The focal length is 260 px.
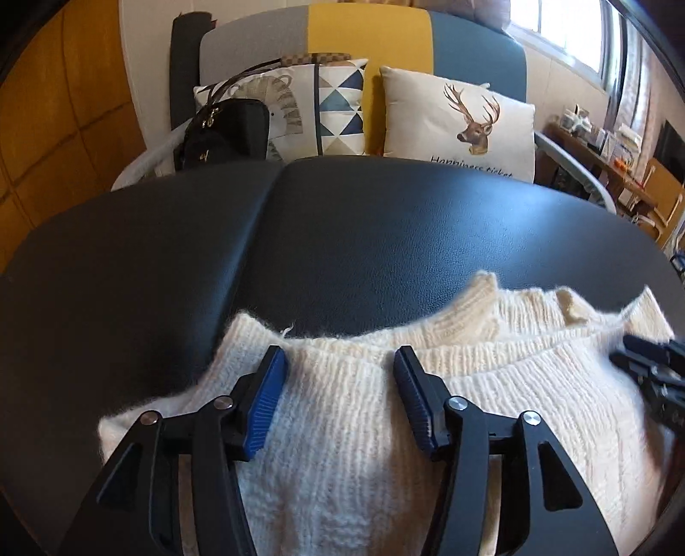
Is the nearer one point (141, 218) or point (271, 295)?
point (271, 295)

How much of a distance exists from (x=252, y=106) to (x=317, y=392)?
2.063ft

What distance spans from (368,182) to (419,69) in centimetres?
62.2

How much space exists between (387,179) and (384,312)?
0.185 m

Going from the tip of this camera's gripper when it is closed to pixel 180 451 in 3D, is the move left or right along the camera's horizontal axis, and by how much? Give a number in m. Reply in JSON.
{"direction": "left", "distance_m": 0.050}

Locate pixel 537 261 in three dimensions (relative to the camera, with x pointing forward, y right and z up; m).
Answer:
(0.209, 0.201, 0.026)

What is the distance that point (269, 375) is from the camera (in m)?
0.095

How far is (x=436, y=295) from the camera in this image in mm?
187

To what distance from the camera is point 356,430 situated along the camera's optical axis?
0.096 m

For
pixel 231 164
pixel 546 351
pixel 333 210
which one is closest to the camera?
pixel 546 351

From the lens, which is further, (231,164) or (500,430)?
(231,164)

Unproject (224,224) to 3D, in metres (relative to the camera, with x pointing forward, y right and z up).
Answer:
(0.242, -0.112, 0.063)

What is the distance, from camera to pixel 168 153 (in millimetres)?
539

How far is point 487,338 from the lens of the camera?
0.137m

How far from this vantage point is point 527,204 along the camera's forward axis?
276 mm

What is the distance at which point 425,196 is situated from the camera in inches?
10.60

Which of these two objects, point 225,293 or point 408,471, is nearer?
point 408,471

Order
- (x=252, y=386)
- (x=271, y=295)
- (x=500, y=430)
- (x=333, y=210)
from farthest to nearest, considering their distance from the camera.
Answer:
(x=333, y=210) → (x=271, y=295) → (x=252, y=386) → (x=500, y=430)

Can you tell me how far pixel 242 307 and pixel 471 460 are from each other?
171mm

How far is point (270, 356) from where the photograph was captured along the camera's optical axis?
0.353 feet

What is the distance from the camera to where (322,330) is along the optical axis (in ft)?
0.559

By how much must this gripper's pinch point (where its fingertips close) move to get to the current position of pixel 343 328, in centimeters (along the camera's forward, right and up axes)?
(4.1, 0.4, 0.8)

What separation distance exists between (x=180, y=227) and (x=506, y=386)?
31.4 centimetres

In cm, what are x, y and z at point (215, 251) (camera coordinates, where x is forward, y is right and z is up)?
(21.8, -11.0, 3.2)

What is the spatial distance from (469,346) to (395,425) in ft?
0.219

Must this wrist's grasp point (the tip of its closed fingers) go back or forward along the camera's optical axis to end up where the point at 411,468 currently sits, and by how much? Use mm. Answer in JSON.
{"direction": "back", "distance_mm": 51}

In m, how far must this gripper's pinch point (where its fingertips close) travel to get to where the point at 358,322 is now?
0.047
